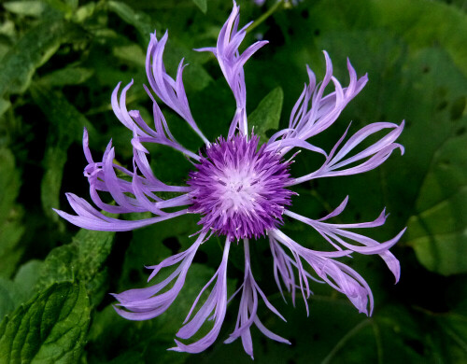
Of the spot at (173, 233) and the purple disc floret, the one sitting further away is the spot at (173, 233).
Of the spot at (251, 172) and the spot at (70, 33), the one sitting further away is the spot at (70, 33).
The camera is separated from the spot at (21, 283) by 14.0 cm.
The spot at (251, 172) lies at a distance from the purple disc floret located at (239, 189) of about 0.4 cm.
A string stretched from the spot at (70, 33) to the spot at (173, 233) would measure 4.5 cm.
